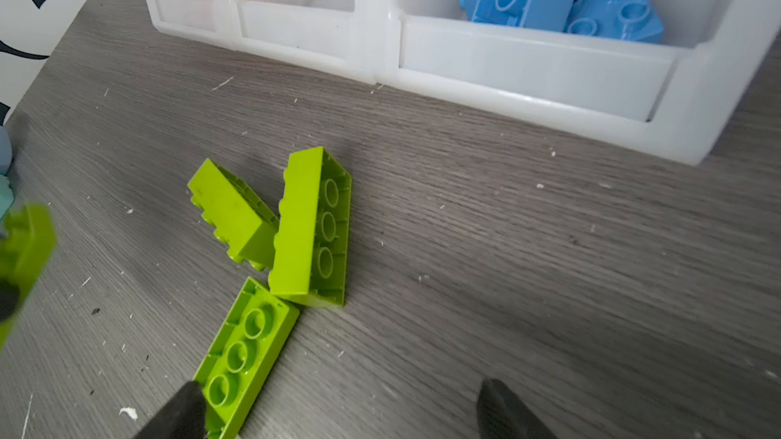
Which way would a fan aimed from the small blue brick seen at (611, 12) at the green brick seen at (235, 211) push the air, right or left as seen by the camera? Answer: Left.
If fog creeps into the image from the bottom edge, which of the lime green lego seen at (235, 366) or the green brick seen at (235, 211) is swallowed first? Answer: The lime green lego.
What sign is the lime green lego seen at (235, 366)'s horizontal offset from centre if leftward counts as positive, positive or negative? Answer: Positive.
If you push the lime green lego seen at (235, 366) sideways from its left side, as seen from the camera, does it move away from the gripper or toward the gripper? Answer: Toward the gripper.
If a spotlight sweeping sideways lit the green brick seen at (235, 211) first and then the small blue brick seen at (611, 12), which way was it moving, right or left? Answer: Right.
